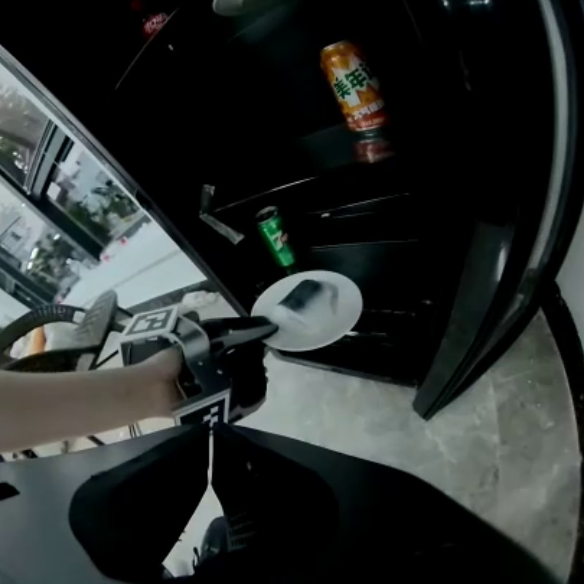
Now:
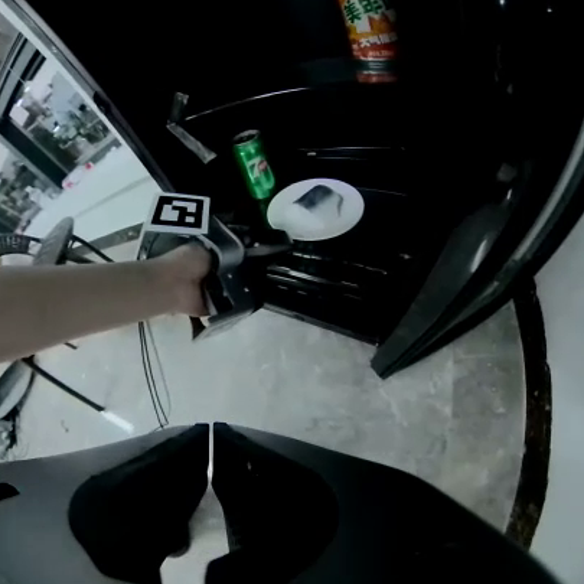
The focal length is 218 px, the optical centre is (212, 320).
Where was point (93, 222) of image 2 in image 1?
[130, 291]
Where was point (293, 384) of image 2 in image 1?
[338, 437]
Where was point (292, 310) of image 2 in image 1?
[328, 364]
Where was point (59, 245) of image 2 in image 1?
[107, 317]
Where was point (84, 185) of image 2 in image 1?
[120, 258]
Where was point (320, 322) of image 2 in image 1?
[358, 372]
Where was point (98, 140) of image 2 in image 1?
[128, 215]
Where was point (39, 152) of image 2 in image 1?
[75, 226]
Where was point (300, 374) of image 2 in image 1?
[344, 426]
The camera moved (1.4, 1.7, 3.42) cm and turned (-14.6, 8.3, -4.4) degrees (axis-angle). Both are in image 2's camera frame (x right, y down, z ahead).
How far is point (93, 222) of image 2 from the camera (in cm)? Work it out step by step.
Match in image 1: (130, 291)
Lens distortion: too large to triangulate
Estimated depth: about 98.5 cm
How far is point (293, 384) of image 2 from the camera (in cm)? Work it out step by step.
Match in image 1: (338, 437)
Lens distortion: too large to triangulate
Estimated depth: about 46.1 cm
